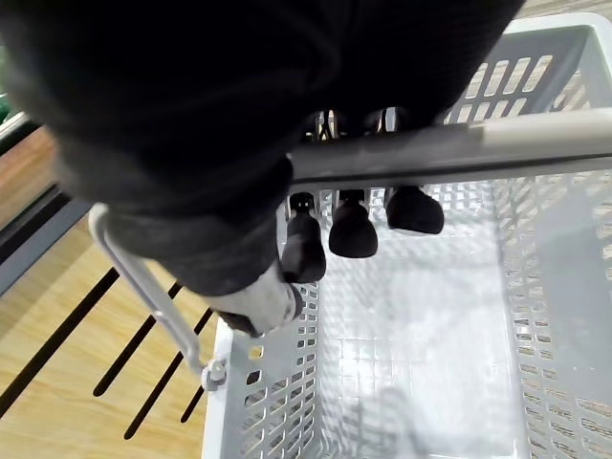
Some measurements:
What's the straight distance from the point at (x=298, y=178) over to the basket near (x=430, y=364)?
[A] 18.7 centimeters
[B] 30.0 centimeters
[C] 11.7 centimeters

B

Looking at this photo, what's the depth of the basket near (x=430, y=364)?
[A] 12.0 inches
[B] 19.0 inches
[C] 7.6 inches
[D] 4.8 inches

A

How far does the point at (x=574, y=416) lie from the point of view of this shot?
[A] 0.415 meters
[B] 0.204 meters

B

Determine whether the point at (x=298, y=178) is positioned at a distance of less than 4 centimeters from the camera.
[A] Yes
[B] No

B

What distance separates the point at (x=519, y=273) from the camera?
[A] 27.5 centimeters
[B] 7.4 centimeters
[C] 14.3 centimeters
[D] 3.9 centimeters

A

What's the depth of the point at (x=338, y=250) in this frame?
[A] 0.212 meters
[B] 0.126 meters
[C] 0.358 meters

B

